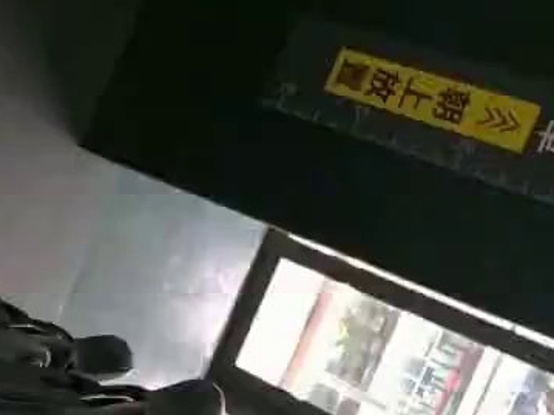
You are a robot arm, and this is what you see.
Depth reading at the spot at pixel (315, 73)?
A: 341 mm B: 190 mm C: 106 mm
A
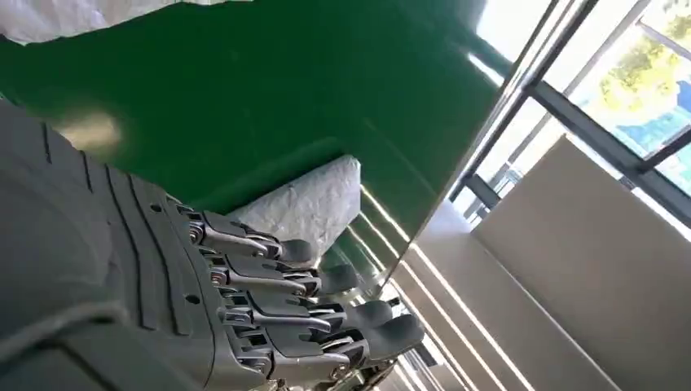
Depth reading at the spot at pixel (657, 253)?
A: 5583 mm B: 2631 mm
B
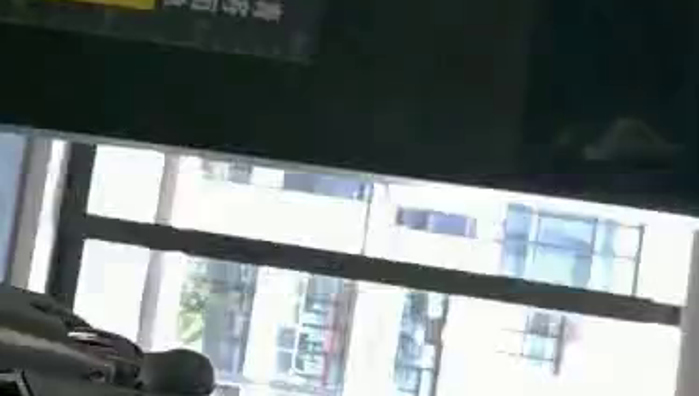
Depth reading at the spot at pixel (346, 71)?
A: 404 mm B: 875 mm C: 187 mm
A
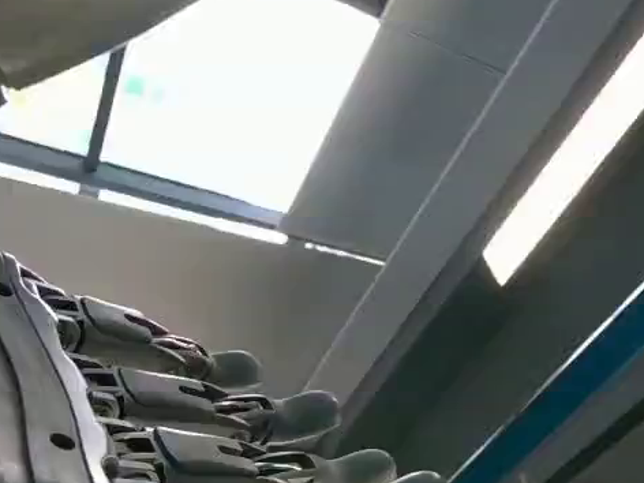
Depth reading at the spot at pixel (158, 133)?
A: 3324 mm B: 6966 mm
A
